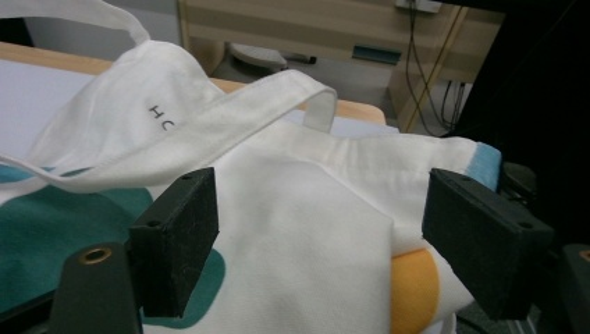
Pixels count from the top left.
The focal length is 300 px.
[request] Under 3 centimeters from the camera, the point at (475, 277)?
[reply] no
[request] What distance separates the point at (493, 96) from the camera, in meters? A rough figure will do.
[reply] approx. 1.12 meters
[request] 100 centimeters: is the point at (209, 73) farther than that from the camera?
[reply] yes
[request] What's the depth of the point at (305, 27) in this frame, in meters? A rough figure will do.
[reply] approx. 1.32 meters
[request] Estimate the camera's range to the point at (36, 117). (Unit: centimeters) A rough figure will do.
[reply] approx. 34 centimeters
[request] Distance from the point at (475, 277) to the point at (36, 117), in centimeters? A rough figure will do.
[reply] approx. 44 centimeters
